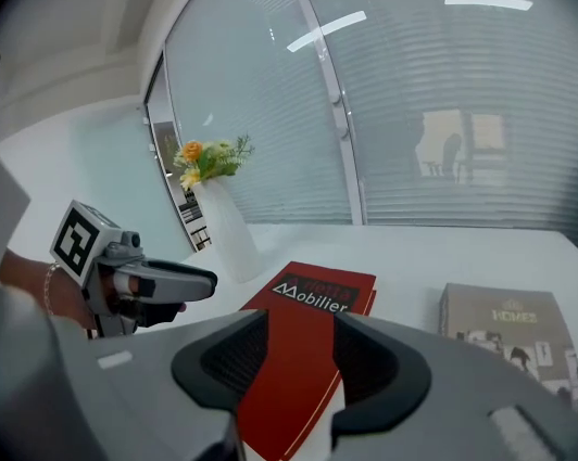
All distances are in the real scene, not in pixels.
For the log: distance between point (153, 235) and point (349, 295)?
About 2276 mm
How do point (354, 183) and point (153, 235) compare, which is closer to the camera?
Point (354, 183)
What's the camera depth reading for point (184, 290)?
About 144 mm
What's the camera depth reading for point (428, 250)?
About 276 mm
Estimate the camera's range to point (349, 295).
About 206 mm
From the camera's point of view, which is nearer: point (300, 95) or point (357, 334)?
Point (357, 334)
